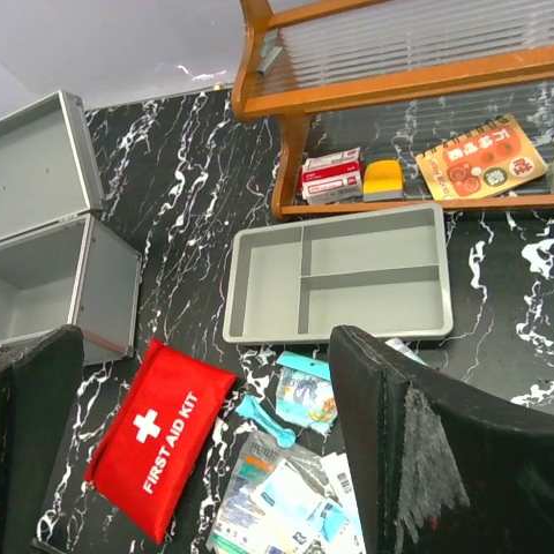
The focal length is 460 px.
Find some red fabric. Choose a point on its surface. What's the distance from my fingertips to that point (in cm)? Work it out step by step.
Where the fingertips would meet: at (204, 332), depth ≈ 14.9 cm
Red fabric: at (176, 395), depth ≈ 51.2 cm
Ahead = object depth − fingertip depth = 51.2 − 14.9 = 36.3 cm
Right of the fingertips ≈ -5.2 cm
Down from the fingertips ≈ 11.2 cm
Straight-line distance = √(ahead² + right² + down²) = √(36.3² + (-5.2)² + 11.2²) = 38.3 cm
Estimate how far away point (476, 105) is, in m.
0.53
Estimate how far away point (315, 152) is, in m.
0.60
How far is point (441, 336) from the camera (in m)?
0.41
